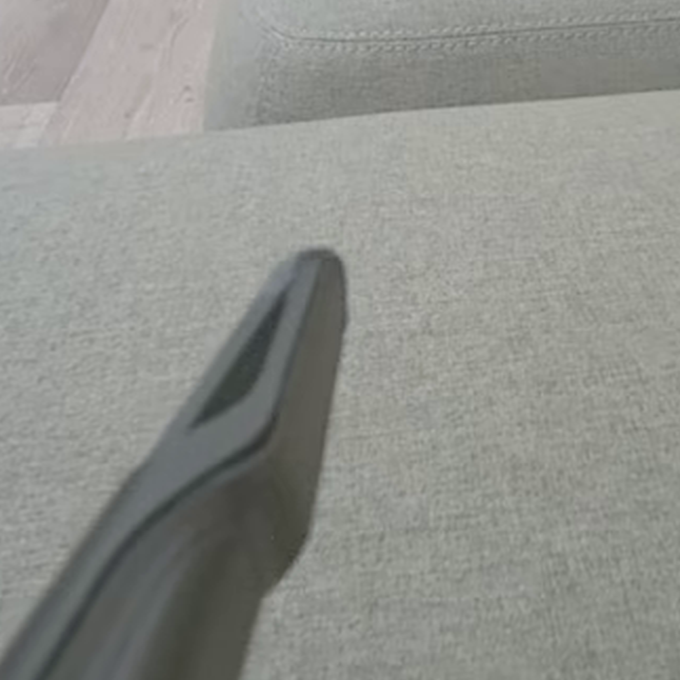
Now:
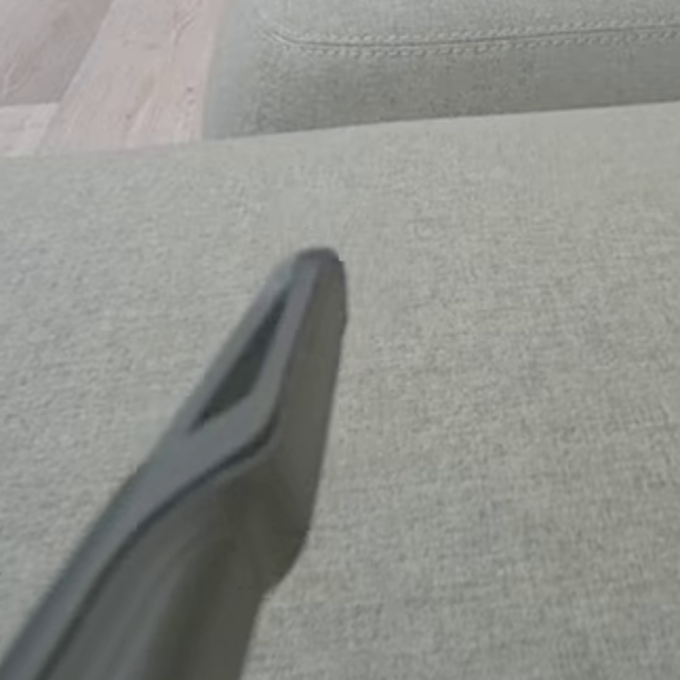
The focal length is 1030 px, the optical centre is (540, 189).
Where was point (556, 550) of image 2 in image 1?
[539, 486]
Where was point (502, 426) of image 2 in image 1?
[490, 381]
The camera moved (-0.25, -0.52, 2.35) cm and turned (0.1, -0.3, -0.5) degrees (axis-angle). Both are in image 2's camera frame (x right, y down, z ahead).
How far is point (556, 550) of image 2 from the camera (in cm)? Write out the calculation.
Match in image 1: (539, 486)
Lens distortion: small
Without the rotation = (539, 486) rotated by (-0.1, 0.3, 0.5) degrees = (542, 488)
Parallax in y = 488 − 550 = -62 px
Pixels from centre = 488 − 189 = 299 px
Depth = (focal length × move down − pixels from centre × move ahead) ÷ parallax = (1030 × (-0.52) − 299 × 2.35) ÷ (-62) = (-535.6 − 702.65) ÷ (-62) = -1238.25 ÷ (-62) = 20.0 cm
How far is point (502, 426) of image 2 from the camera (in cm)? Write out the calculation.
Match in image 1: (490, 381)
Lens distortion: small
Without the rotation = (490, 381) rotated by (-0.1, 0.3, 0.5) degrees = (494, 382)
Parallax in y = 382 − 426 = -44 px
Pixels from centre = 382 − 189 = 193 px
Depth = (focal length × move down − pixels from centre × move ahead) ÷ parallax = (1030 × (-0.52) − 193 × 2.35) ÷ (-44) = (-535.6 − 453.55) ÷ (-44) = -989.15 ÷ (-44) = 22.5 cm
